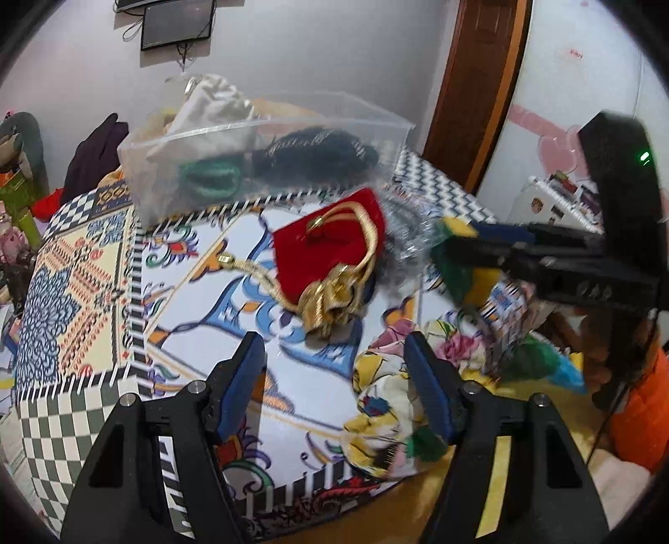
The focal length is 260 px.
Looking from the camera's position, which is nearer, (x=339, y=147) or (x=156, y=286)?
(x=156, y=286)

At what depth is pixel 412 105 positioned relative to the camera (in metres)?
1.886

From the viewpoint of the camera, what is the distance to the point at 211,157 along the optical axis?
0.165m

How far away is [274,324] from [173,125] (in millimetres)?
171

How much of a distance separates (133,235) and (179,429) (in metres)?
0.189

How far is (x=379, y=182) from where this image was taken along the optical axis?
0.258m

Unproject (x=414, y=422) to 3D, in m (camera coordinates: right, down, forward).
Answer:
(0.034, 0.066, 0.093)

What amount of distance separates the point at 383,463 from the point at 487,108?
7.423 feet

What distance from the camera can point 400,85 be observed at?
168.9 cm

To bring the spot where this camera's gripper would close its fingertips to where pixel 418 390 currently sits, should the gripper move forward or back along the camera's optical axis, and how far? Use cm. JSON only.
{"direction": "back", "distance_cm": 4.4}

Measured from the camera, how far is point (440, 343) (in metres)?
0.131

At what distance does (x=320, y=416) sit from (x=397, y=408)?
0.119ft

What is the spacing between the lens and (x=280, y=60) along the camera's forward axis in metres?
1.175

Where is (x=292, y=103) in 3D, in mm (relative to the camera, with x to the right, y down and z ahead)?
(-58, -224, 292)

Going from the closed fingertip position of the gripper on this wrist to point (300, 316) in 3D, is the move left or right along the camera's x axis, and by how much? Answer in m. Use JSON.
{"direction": "left", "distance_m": 0.019}

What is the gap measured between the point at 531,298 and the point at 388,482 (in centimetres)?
20.4

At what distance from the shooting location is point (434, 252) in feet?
0.540

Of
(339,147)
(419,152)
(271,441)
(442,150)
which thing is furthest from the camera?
(419,152)

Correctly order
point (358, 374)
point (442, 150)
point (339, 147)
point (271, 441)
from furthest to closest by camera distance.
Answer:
point (442, 150) > point (339, 147) > point (358, 374) > point (271, 441)

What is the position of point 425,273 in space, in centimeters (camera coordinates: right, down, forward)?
(6.7, 0.2, 18.2)

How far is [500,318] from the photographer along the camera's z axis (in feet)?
0.532

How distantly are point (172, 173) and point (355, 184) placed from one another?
0.170 meters

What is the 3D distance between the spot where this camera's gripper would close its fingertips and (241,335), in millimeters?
51

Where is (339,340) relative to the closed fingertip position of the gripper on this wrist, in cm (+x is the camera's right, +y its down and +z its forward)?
(0.3, 0.4, 0.7)

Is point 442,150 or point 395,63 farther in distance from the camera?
point 442,150

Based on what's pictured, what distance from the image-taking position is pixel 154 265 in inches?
5.98

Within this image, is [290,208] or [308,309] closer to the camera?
[308,309]
